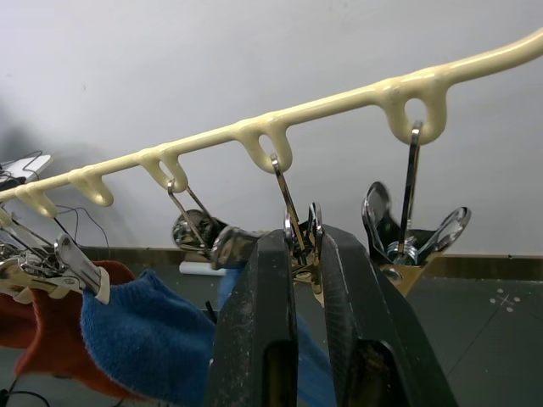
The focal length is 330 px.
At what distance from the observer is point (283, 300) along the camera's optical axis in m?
0.067

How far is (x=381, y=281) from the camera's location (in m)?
0.073

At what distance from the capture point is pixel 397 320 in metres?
0.065

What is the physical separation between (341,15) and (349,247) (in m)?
0.720

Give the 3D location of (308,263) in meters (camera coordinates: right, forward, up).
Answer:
(0.012, 0.112, -0.021)

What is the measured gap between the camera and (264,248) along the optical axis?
0.278 feet

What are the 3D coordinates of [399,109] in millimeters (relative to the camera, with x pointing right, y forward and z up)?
(38, 98, 27)

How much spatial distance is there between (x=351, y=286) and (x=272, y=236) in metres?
0.030

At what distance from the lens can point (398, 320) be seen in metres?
0.065

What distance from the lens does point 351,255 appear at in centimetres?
8.1

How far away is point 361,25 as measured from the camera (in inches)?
26.59

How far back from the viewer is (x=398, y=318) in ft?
0.214

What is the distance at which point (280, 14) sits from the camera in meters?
0.697

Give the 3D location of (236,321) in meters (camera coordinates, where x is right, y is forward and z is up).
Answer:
(-0.007, 0.066, -0.024)
